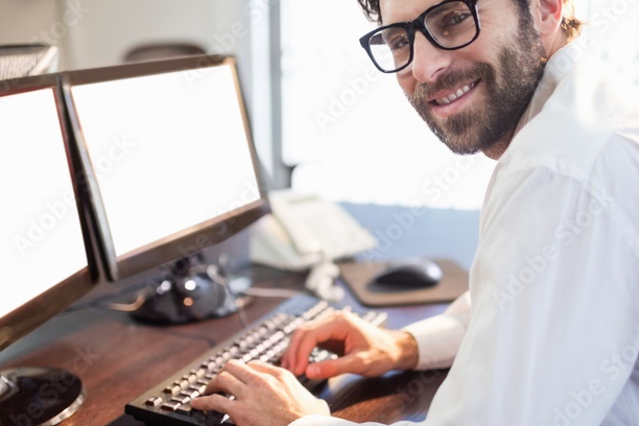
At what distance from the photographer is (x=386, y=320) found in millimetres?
1529

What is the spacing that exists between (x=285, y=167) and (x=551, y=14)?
88.9 inches

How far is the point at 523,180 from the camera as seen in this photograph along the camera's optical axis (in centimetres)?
89

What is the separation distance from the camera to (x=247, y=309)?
62.9 inches

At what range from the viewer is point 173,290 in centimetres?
156

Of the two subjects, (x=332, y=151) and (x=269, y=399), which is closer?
(x=269, y=399)

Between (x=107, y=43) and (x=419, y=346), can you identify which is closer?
(x=419, y=346)

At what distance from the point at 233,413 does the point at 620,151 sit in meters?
0.56

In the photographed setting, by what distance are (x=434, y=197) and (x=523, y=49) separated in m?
1.91

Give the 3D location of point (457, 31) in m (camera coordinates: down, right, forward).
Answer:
(-0.26, 0.20, 1.19)

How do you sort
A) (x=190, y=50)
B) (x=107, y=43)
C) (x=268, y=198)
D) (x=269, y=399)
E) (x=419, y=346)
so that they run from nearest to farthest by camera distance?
(x=269, y=399) → (x=419, y=346) → (x=268, y=198) → (x=190, y=50) → (x=107, y=43)

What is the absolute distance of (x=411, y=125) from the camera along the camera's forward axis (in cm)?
314

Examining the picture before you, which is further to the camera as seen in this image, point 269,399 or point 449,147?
point 449,147

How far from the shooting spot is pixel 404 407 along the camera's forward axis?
1183mm

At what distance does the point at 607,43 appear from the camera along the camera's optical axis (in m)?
2.71

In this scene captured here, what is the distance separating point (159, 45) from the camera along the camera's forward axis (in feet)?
9.77

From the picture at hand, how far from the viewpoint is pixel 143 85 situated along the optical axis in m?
1.44

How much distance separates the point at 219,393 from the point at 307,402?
0.14 metres

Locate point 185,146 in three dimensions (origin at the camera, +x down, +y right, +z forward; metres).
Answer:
(-0.12, -0.25, 1.52)

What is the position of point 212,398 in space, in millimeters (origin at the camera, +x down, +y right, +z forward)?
(243, -140, 1077)

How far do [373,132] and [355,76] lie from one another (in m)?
0.22

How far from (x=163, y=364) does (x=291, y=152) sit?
2.20 m

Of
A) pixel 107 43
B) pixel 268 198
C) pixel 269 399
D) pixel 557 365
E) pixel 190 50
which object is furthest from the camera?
pixel 107 43
